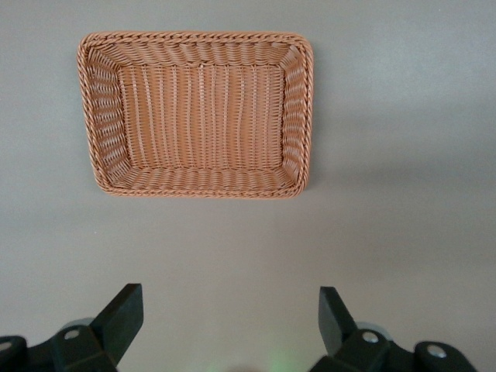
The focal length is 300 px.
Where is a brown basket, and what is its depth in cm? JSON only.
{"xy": [195, 114], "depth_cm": 50.7}
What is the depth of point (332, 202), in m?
0.55
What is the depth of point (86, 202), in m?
0.56
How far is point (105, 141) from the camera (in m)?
0.49
